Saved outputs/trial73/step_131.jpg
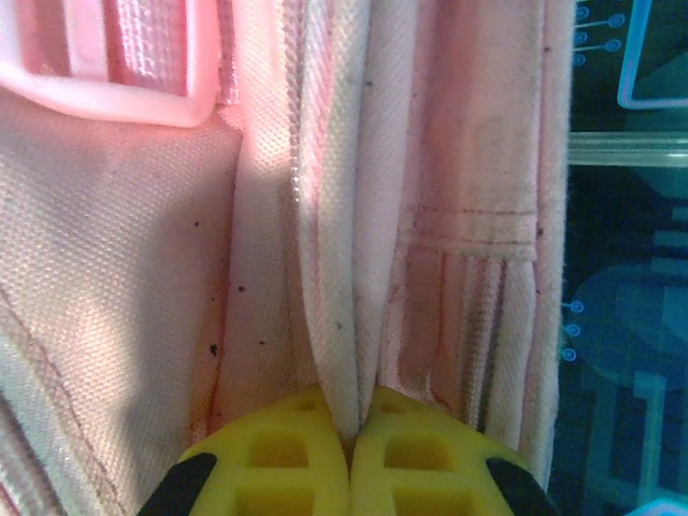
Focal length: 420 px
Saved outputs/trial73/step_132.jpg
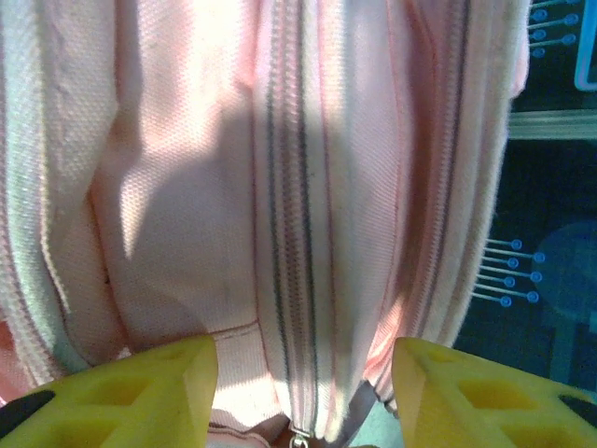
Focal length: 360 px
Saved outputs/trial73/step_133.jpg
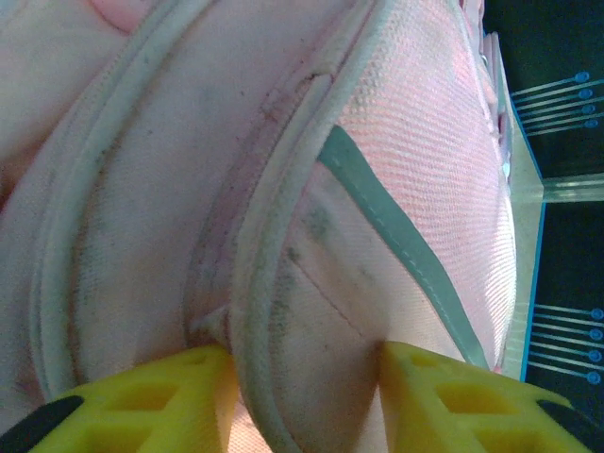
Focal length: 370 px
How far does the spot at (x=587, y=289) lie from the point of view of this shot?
Around 67.4 cm.
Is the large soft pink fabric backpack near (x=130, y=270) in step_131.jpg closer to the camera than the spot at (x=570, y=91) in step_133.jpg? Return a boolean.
True
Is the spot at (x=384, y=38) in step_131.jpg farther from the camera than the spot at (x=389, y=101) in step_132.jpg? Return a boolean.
False
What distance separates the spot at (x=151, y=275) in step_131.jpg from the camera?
Around 7.6 cm.
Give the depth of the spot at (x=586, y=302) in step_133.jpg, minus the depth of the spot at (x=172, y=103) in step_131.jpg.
58.9 cm.
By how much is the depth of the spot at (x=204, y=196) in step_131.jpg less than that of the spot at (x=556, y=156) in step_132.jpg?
62.0 cm.
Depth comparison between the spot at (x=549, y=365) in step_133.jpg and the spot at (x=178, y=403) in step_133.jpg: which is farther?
The spot at (x=549, y=365) in step_133.jpg.
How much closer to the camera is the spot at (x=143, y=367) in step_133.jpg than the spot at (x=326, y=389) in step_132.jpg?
3.5 cm.
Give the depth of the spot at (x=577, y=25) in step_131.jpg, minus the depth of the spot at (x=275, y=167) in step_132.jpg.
45.3 cm.
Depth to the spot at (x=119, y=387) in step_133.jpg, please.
Around 6.7 cm.
